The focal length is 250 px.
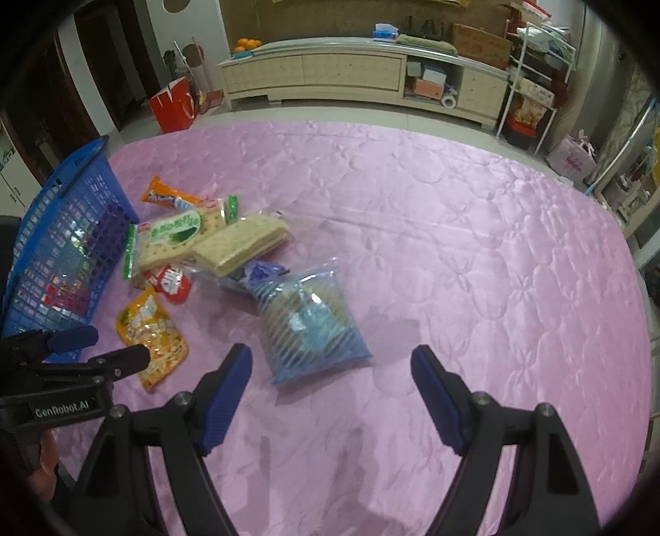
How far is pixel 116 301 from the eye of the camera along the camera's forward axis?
0.20 meters

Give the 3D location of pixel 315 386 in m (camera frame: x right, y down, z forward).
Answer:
(-0.010, 0.071, 0.157)

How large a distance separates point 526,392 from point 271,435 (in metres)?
0.19

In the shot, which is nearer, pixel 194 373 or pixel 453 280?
pixel 194 373

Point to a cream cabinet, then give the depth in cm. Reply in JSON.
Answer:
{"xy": [351, 70], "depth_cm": 99.6}

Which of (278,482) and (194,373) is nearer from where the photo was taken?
(278,482)

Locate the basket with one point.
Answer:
[66, 248]

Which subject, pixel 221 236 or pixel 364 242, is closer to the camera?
pixel 221 236

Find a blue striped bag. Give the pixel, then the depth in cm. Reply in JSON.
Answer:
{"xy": [309, 322], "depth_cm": 15.3}

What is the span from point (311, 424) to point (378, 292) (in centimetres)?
10.6

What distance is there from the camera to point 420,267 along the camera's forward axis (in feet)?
0.64

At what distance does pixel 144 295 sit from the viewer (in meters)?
0.19

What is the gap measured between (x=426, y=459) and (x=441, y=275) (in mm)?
140

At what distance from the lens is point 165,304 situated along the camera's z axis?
19.2 centimetres

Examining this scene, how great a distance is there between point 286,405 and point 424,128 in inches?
52.08

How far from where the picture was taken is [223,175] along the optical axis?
273 mm

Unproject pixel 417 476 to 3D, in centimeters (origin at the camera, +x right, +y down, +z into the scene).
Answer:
(5.7, 12.8, 12.0)

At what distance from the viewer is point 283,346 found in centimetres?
14.8

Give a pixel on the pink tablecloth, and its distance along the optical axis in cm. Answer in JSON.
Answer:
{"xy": [454, 248], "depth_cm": 20.2}

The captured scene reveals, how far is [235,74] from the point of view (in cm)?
106.5

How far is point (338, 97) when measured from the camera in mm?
1159
